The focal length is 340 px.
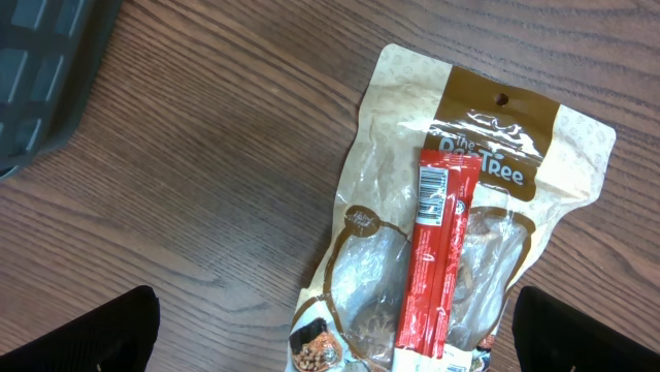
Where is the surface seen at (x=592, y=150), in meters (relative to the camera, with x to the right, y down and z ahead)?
(0.161, -0.023, 0.204)

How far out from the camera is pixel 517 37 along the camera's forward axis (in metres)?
0.201

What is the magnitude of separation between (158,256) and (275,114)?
13.7 centimetres

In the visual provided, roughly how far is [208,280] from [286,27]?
18.3cm

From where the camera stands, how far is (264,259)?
0.241 m

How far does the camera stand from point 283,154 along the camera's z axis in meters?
0.223

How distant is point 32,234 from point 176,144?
0.136m

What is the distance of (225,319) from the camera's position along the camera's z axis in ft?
0.833

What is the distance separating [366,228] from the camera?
0.714 ft

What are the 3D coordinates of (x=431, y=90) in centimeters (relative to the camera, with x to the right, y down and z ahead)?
(6.0, -5.8, 20.0)

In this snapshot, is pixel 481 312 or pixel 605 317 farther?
pixel 605 317

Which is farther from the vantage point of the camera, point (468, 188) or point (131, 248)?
point (131, 248)

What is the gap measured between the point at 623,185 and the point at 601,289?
0.248 feet

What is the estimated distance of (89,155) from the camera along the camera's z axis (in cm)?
23.0

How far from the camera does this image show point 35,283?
256mm

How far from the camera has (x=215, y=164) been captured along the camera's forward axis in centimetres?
22.7

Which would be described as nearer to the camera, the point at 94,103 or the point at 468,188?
the point at 468,188
